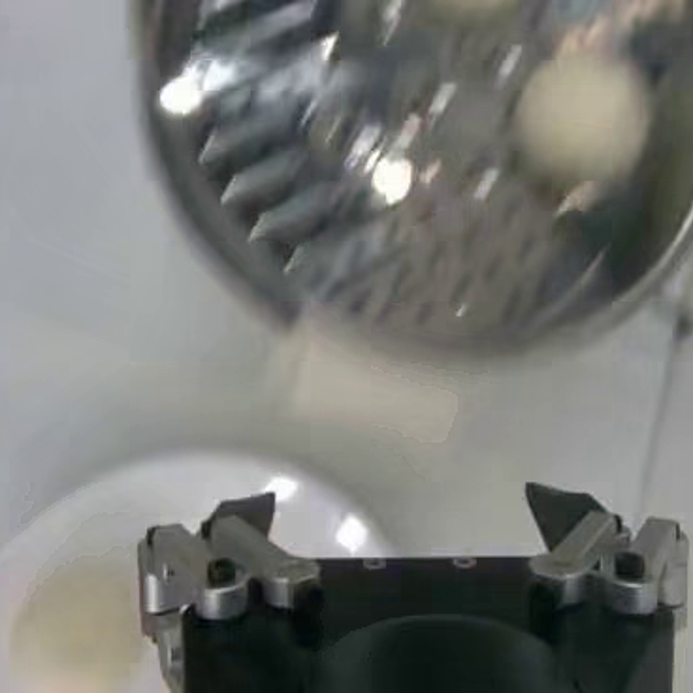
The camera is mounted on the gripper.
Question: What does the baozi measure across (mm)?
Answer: 72 mm.

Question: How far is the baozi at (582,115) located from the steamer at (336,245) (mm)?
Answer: 154 mm.

